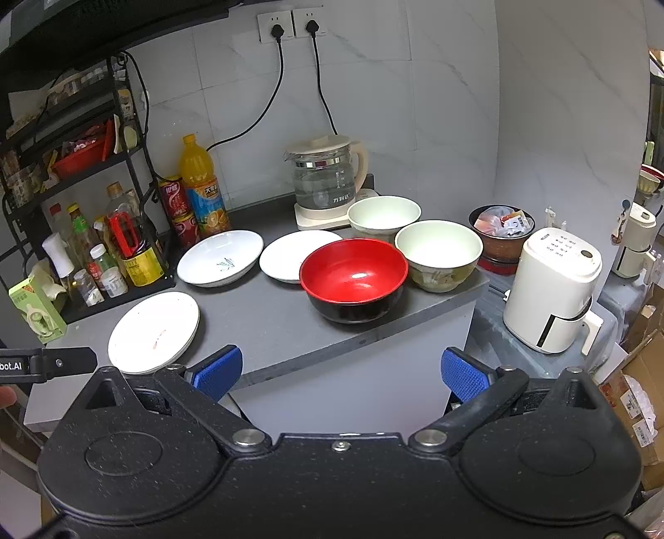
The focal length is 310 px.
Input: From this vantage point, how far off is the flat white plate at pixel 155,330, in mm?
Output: 495 millimetres
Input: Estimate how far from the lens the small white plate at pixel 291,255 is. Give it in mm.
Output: 634 millimetres
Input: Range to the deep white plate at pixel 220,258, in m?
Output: 0.67 metres
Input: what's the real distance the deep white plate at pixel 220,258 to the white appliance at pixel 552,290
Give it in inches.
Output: 29 inches
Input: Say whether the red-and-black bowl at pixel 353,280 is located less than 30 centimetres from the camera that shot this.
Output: no
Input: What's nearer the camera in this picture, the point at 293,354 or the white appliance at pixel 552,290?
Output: the point at 293,354
